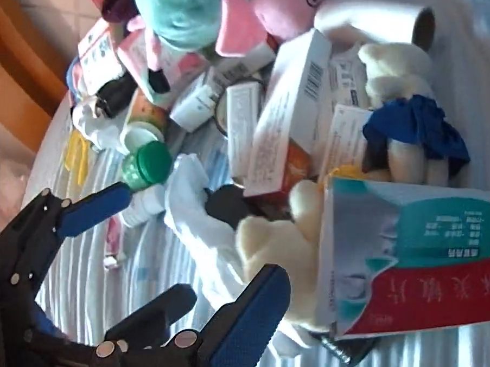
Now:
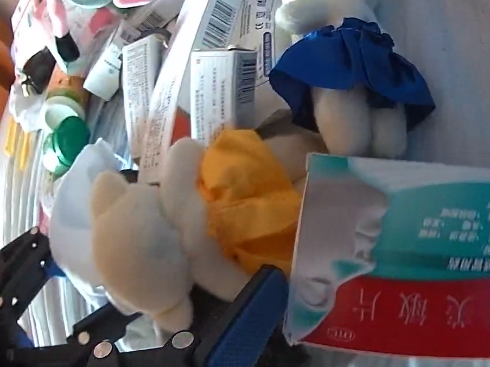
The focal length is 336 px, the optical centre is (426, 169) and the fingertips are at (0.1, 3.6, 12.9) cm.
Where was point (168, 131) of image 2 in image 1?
[281, 159]
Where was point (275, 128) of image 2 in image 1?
[366, 164]
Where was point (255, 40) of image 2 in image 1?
[344, 95]
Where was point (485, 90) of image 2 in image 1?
out of view
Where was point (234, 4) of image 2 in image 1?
[323, 65]
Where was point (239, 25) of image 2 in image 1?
[328, 82]
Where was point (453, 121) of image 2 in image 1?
[484, 163]
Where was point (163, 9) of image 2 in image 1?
[248, 61]
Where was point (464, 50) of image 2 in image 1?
out of view
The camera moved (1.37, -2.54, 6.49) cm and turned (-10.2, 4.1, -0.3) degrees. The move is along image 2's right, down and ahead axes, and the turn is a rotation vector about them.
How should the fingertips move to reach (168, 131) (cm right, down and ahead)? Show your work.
Same point in image 1: (281, 159)
Lens distortion: too large to triangulate
Depth by eye ≈ 12.5 cm
Right of the camera ≈ -12.3 cm
Down from the camera ≈ -1.8 cm
Offset = (right, down, depth) − fingertips = (-12.3, -1.8, 12.5) − (0.1, 3.6, 12.9) = (-12.4, -5.4, -0.4) cm
Would closing now pinch that exact spot? no
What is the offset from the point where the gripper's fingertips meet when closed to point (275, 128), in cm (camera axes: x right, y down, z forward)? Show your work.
Same point in image 1: (366, 164)
Lens distortion: too large to triangulate
Depth by eye ≈ 14.2 cm
Right of the camera ≈ -6.9 cm
Down from the camera ≈ -1.8 cm
Offset = (right, down, depth) − fingertips = (-6.9, -1.8, 14.2) − (0.1, 3.6, 12.9) = (-7.0, -5.4, 1.3) cm
Would closing now pinch that exact spot? no
